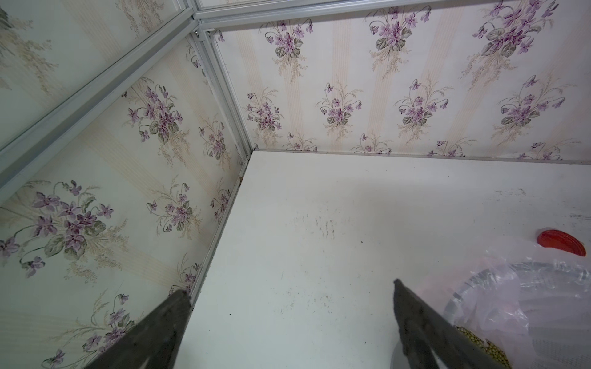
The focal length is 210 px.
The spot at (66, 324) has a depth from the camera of 295 mm.
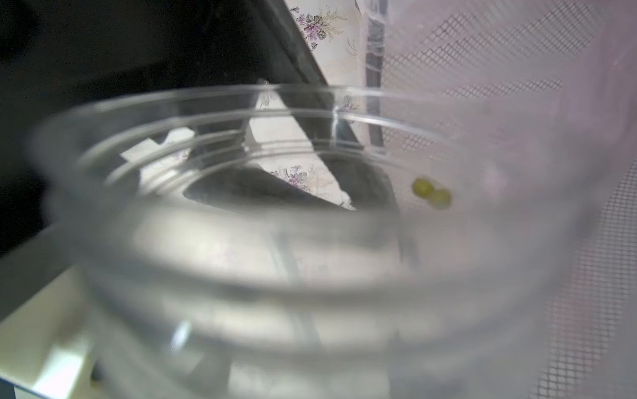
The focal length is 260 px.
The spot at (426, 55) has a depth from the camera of 144 mm.
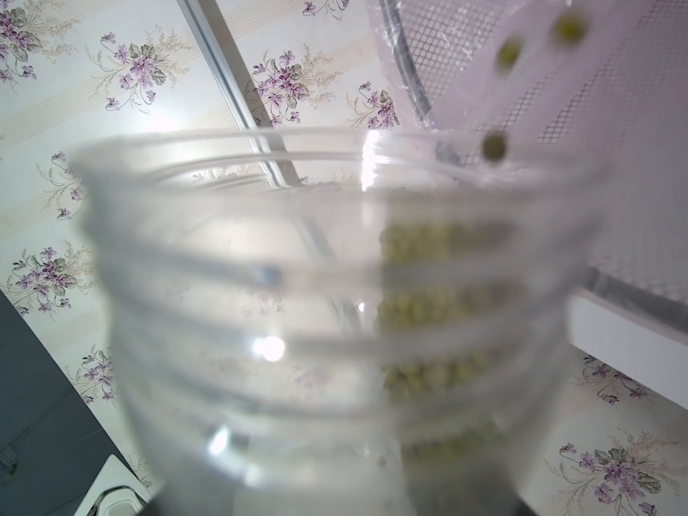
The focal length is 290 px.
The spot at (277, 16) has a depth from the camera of 516 mm.
